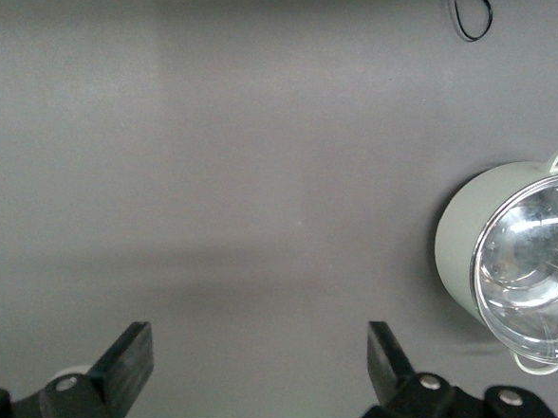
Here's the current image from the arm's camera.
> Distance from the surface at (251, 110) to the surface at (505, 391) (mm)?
Approximately 500mm.
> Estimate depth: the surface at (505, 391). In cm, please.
Approximately 9.7cm.
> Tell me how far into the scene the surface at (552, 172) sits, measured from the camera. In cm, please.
Approximately 44.2cm.
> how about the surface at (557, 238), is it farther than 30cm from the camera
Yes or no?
Yes.
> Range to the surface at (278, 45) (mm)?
Approximately 529mm.
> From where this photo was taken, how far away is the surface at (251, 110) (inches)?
Approximately 21.5in.
